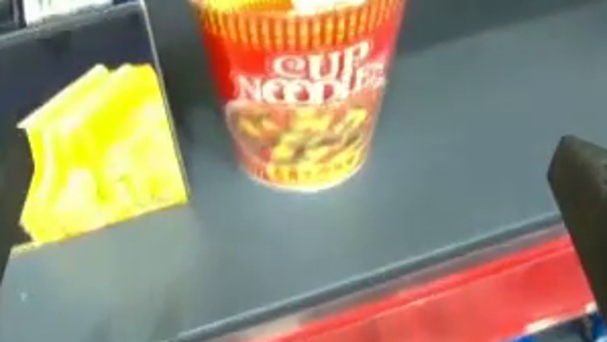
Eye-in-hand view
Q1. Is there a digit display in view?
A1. no

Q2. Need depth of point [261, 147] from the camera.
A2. Somewhere near 11.2 in.

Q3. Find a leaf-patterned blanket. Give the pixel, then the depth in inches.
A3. The camera can't see the leaf-patterned blanket from here.

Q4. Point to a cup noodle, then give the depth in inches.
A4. [296, 33], 8.9 in

